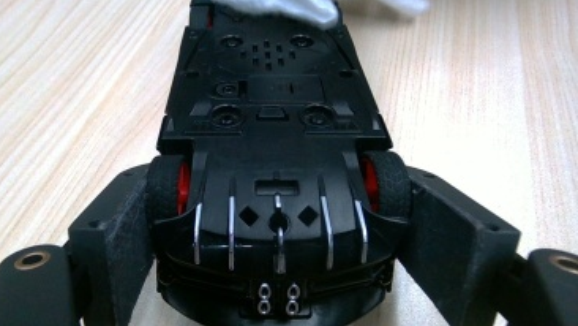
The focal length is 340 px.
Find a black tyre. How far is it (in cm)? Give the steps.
Location: (384, 166)
Opposite edges: (380, 152), (395, 215)
Size in pixels = sqrt((395 - 380)^2 + (215 - 152)^2) = 65 px
Actual size: about 1.6 cm
Depth = focal length * actual size / size in pixels = 340 * 1.6 / 65 = 8.4 cm
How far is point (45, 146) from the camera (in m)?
0.16
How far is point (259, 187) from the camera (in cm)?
7.9
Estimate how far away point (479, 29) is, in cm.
16.7
